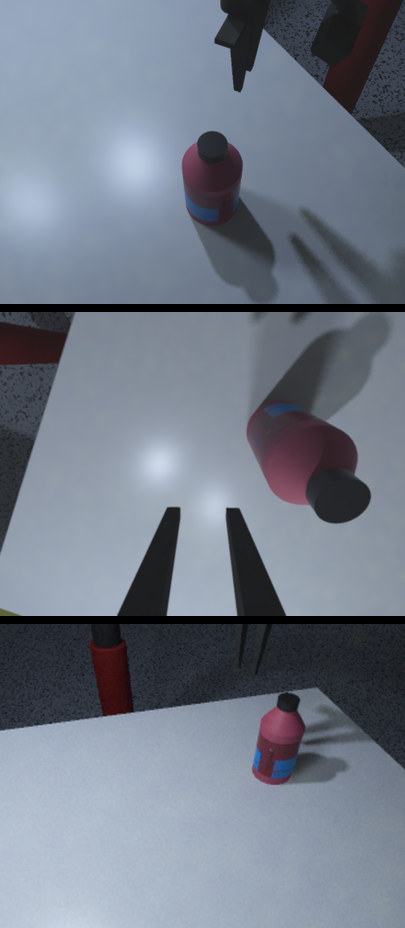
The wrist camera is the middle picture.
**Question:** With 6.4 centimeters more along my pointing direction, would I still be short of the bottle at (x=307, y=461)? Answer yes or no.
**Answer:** No.

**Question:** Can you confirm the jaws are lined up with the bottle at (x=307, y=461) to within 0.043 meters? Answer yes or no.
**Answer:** No.

